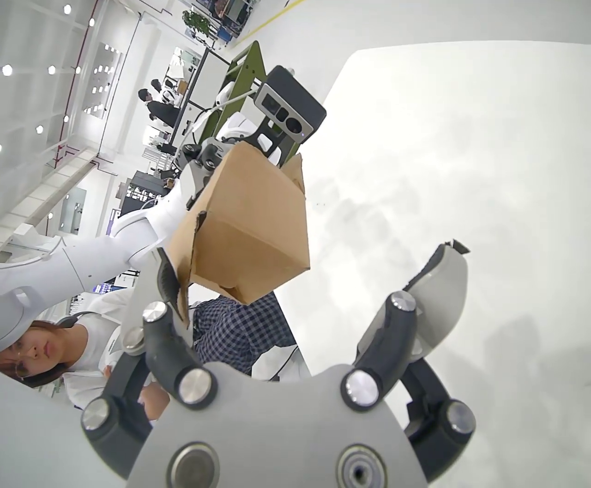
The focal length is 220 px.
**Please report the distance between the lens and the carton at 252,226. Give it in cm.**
Depth: 13.9 centimetres.

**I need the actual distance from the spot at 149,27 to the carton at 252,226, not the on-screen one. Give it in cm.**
Close to 710.6 centimetres.

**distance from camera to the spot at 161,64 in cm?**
It's 480.1 centimetres away.

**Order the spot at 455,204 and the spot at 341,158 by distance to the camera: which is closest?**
Looks like the spot at 455,204.

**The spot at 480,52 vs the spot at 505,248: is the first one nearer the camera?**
No.

